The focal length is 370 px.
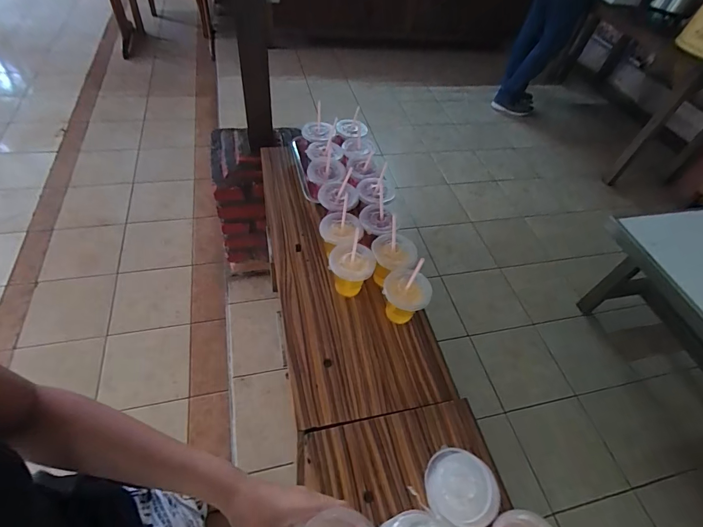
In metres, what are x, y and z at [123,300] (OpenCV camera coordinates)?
(-0.877, 0.143, 1.422)

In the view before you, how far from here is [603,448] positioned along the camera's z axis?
121.8 cm

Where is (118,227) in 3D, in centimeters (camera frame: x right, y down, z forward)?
(-101.7, -15.8, 161.3)

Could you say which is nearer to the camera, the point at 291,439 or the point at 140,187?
the point at 291,439

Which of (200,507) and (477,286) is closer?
(200,507)

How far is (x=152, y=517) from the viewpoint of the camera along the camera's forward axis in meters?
0.454

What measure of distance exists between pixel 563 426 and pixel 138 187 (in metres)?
2.030

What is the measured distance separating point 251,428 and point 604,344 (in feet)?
4.940

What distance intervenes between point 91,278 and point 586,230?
1.997 meters

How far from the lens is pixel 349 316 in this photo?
0.761 m

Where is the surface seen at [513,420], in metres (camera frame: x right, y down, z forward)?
(0.549, 0.534, 1.258)

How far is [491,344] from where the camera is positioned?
1.413m

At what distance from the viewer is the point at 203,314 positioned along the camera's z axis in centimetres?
144.7

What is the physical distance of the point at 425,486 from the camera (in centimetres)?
55.7

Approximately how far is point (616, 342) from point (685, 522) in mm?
682

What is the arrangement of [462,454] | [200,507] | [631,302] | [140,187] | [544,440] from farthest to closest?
1. [140,187]
2. [631,302]
3. [544,440]
4. [200,507]
5. [462,454]

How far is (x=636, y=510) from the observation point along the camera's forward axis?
43.56 inches

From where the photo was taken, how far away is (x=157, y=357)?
1.339m

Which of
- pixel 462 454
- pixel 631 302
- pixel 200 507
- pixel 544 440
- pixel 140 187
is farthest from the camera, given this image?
pixel 140 187

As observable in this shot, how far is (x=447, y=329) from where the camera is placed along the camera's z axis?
57.47 inches

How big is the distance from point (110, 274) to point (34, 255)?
34.2 cm

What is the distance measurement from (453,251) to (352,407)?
1255 mm

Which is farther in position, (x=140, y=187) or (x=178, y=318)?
(x=140, y=187)
